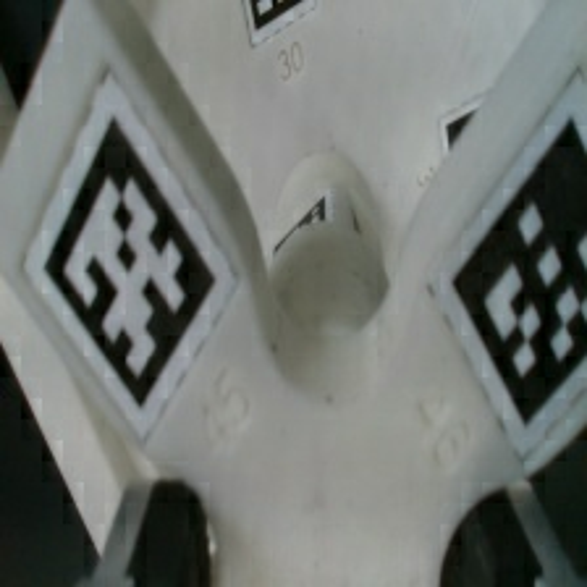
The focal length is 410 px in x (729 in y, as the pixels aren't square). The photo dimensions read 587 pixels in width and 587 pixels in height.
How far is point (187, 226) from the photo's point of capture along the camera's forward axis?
0.198ft

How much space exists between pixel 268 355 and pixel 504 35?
134 mm

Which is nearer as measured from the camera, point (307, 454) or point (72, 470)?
point (307, 454)

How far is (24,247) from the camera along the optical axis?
0.216ft

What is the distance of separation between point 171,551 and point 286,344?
27 millimetres

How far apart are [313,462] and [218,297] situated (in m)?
0.022

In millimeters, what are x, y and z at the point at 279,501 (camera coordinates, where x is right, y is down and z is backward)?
(-3, 20, -70)

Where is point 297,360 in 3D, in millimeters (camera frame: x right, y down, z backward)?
(0, 7, -70)

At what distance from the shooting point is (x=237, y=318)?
6.3 cm

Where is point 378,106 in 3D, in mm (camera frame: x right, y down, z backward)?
(32, -40, -162)

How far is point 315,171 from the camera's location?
0.161 m

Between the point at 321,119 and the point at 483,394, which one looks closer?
the point at 483,394

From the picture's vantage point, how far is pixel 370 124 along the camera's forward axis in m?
0.163

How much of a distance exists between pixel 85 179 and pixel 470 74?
0.142 meters

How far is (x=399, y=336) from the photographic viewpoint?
0.203 ft

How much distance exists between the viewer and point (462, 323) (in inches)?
2.37

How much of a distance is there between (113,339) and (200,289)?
0.050 feet

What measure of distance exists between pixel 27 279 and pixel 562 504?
0.743ft

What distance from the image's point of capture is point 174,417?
67 mm

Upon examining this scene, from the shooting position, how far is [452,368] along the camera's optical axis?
0.062 m

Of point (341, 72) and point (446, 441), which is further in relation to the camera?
point (341, 72)
